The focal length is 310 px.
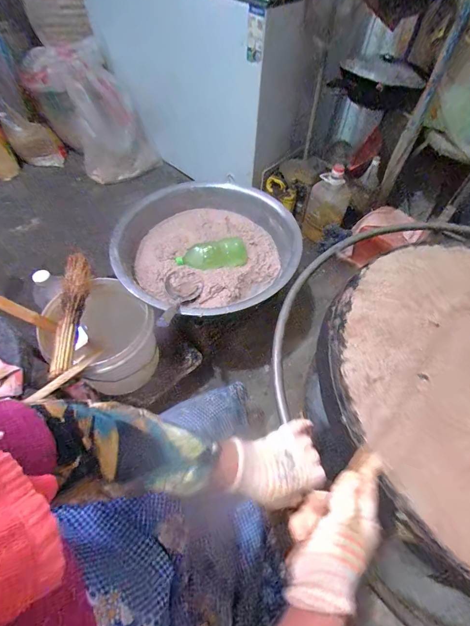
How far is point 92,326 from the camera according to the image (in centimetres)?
96.4

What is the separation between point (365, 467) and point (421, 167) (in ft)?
4.03

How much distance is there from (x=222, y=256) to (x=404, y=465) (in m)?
0.71

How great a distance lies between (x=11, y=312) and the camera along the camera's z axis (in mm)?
728

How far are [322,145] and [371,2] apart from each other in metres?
0.50

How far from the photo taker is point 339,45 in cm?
101.9

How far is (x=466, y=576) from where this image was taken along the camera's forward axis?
1.239 feet

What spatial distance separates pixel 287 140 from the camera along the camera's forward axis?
1324mm

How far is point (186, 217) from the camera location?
106.4 centimetres

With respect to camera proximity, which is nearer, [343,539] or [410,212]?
[343,539]

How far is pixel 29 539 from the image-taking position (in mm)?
165

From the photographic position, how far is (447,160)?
3.736ft

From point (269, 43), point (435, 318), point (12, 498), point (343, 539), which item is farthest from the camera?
point (269, 43)

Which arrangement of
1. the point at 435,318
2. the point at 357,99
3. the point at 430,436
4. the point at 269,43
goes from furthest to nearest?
the point at 357,99
the point at 269,43
the point at 435,318
the point at 430,436

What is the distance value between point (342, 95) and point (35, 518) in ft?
5.00

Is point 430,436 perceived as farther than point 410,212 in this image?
No

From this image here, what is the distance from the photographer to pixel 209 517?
49.5 cm

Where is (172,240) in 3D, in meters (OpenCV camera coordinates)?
(-0.206, -0.241, 1.015)

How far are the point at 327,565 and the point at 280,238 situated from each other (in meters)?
0.85

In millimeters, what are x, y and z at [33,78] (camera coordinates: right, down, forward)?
(-1245, -1456, 1902)

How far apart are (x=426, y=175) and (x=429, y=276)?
31.67 inches

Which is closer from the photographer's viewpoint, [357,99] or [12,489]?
[12,489]

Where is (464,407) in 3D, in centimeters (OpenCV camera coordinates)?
(36.6, 14.9, 48.4)
